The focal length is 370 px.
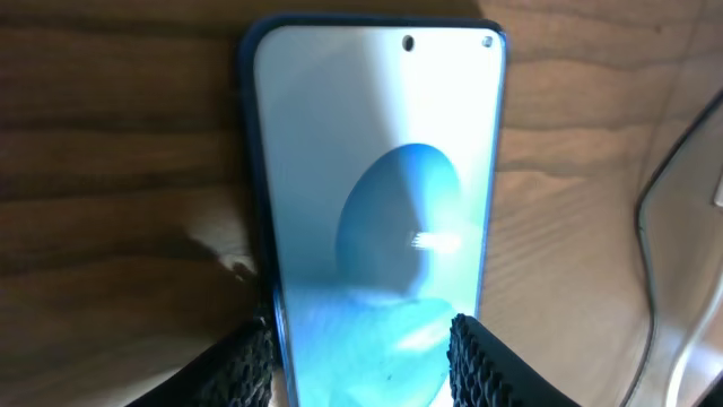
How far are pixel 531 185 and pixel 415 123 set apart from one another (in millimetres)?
73

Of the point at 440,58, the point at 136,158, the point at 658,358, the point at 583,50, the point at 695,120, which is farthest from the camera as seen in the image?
the point at 658,358

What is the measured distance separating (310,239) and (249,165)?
0.022m

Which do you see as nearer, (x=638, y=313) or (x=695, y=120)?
(x=695, y=120)

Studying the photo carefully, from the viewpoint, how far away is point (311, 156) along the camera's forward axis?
0.082 m

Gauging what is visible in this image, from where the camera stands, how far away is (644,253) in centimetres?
23.6

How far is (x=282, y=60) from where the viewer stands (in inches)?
2.89

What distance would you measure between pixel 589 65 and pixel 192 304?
0.158 meters

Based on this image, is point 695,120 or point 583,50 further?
point 695,120

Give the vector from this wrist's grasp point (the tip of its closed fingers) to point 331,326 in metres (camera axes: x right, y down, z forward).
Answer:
(-0.008, -0.001, 0.002)

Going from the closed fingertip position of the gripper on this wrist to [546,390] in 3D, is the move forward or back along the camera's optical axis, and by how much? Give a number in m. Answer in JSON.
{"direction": "back", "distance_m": 0.036}

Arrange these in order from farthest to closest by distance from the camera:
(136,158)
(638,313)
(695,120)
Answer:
(638,313)
(695,120)
(136,158)

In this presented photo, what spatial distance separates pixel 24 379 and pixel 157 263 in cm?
3.0

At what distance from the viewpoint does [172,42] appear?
6.7cm

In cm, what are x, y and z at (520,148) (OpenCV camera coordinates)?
(5.6, -2.0, 13.2)

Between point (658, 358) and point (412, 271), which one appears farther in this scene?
point (658, 358)

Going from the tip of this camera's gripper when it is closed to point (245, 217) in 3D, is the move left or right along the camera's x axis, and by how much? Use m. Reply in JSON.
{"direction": "left", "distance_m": 0.026}

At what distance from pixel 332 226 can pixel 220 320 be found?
0.035 m

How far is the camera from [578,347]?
0.221 m

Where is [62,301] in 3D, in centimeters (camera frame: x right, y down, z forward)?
(-5.7, 1.8, 6.9)

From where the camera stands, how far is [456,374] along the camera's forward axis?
0.309 ft

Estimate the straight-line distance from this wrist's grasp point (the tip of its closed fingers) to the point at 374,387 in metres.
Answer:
0.029

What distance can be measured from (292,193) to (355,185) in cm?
1.6

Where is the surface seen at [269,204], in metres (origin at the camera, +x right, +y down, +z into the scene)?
(-0.021, 0.000, 0.081)

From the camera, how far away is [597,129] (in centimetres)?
15.8

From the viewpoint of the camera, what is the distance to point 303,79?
0.251 feet

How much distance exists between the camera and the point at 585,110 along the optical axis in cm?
14.8
